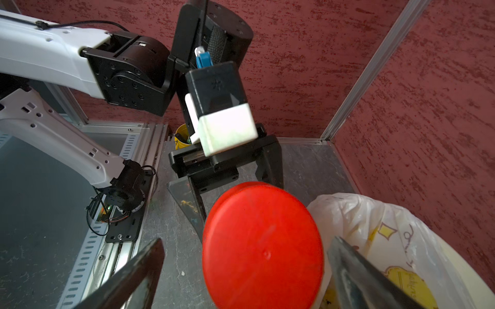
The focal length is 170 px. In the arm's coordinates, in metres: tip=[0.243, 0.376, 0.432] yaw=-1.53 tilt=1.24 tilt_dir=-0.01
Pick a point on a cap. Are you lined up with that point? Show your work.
Cap: pixel (263, 249)
Where the gripper would land if lowered vertically: (245, 250)
Error right in the image ≈ 0.006 m
Error up in the image ≈ -0.003 m
Image right, in the arm's axes = (cos(yaw), sin(yaw)) = (cos(-1.53), sin(-1.53)) = (0.041, -0.999)
Image up, in the arm's axes = (-sin(yaw), cos(yaw)) = (0.999, 0.041)
Move = error right · image right + error up · image up = 0.006 · (0.041, -0.999) + (-0.003) · (0.999, 0.041) = (-0.003, -0.006) m
New position = tip + move = (0.243, 0.376) + (-0.003, -0.006) = (0.240, 0.370) m
Distance to move = √((-0.003)² + (-0.006)²) = 0.007 m
Lined up (within 0.02 m)? 0.007 < 0.02, so yes
